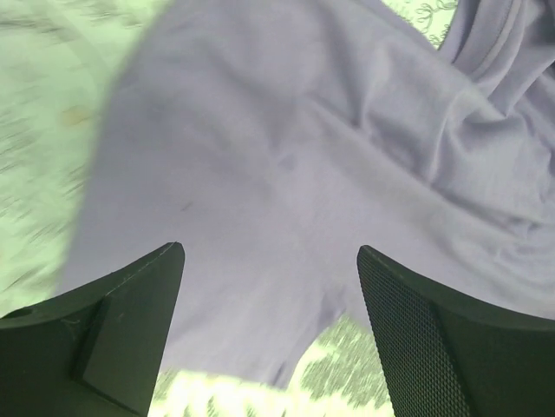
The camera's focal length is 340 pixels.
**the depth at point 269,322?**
10.4 inches

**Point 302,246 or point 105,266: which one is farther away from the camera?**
point 302,246

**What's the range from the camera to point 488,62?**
9.8 inches

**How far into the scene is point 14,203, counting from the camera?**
7.4 inches

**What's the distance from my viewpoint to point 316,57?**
8.3 inches

